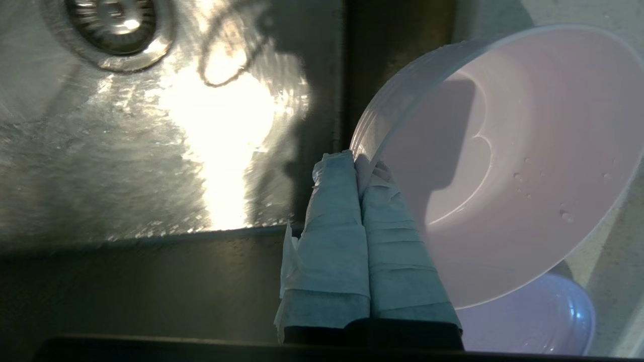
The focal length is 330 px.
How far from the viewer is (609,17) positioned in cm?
17.2

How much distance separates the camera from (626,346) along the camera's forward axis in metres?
0.266

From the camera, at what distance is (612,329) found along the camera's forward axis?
0.871 feet

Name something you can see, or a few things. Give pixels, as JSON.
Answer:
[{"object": "plate", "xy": [528, 321]}, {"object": "pink bowl", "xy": [512, 166]}]

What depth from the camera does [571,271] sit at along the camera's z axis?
0.262 meters
